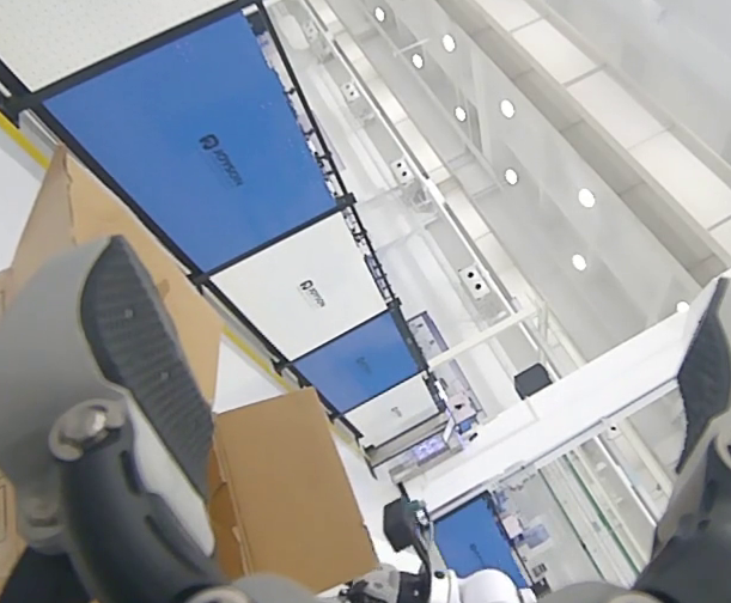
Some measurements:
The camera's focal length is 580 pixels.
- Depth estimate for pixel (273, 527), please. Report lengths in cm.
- 63.2 cm
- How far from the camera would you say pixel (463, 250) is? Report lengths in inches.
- 284.4 in
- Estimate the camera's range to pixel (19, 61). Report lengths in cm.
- 230.8 cm
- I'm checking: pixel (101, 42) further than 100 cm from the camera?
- yes
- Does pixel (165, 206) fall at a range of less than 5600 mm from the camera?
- yes
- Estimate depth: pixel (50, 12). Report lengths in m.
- 2.198 m
